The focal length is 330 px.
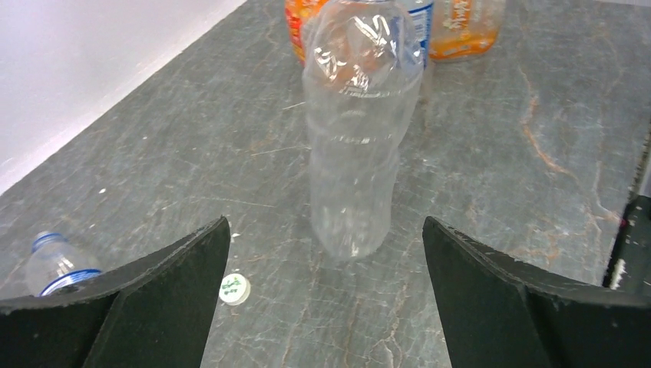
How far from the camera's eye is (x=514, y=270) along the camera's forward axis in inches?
3.48

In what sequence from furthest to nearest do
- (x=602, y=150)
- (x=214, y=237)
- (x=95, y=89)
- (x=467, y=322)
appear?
(x=95, y=89), (x=602, y=150), (x=214, y=237), (x=467, y=322)

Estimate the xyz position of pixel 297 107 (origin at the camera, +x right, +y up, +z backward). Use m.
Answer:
(-0.048, 0.112, -0.478)

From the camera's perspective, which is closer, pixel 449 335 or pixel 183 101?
pixel 449 335

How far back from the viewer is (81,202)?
44.9 centimetres

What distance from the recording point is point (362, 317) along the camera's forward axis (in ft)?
1.00

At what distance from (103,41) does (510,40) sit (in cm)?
64.0

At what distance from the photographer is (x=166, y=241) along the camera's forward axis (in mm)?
389

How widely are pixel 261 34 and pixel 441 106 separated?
0.36 meters

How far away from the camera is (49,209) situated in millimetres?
452

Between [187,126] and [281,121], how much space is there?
0.15m

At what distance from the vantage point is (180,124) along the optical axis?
503mm

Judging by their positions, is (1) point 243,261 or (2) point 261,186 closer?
(1) point 243,261

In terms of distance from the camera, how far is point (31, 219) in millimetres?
447

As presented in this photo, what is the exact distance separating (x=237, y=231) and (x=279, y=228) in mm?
51

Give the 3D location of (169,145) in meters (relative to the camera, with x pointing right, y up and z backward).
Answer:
(-0.235, 0.058, -0.481)

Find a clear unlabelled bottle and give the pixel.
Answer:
(354, 153)

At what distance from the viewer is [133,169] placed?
467 mm
